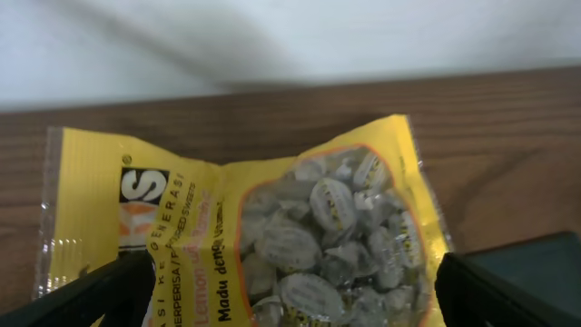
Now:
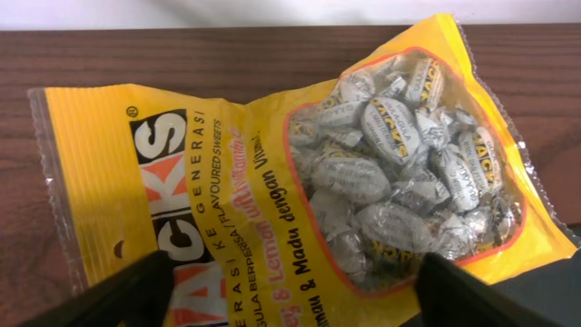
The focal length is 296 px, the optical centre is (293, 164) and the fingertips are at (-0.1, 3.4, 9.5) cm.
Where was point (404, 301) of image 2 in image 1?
out of view
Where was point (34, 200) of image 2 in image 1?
[31, 260]
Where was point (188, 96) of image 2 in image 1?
[176, 157]
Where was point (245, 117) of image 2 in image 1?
[217, 180]
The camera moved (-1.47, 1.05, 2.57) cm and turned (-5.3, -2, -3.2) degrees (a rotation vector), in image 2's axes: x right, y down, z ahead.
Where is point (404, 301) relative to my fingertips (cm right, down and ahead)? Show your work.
Same point in image 1: out of view, so can't triangulate
Depth ≈ 9.2 cm
Right of the camera = (x - centre x) * depth / focal length = (404 - 293) * 9.2 / 296 = 3.4 cm
Down from the camera = (y - centre y) * depth / focal length = (301 - 164) * 9.2 / 296 = 4.3 cm
From the fingertips = (right, down, depth) - fingertips = (3.4, 4.3, 9.2) - (-0.1, 3.4, 9.5) = (3.5, 0.9, -0.3) cm
Between the fingers? maybe
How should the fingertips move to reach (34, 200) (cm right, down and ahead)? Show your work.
Same point in image 1: (31, 260)
Lens distortion: small
Without the rotation = (31, 260) rotated by (5.3, 2, 3.2) degrees = (51, 215)
Shift in x = 51 - 34 = 17 px
Pixels from centre = 51 - 293 = -242 px
Depth = (focal length * move right - pixels from centre * move ahead) / shift = (296 * (-1.47) - (-242) * 2.57) / 17 = (-435.12 - (-621.94)) / 17 = 186.82 / 17 = 11.0 cm
Right of the camera ≈ -9.8 cm
Down from the camera ≈ 1.4 cm
From the fingertips = (right, down, depth) - fingertips = (-9.8, 1.4, 11.0) - (-0.1, 3.4, 9.5) = (-9.7, -2.0, 1.5) cm
Between the fingers? no
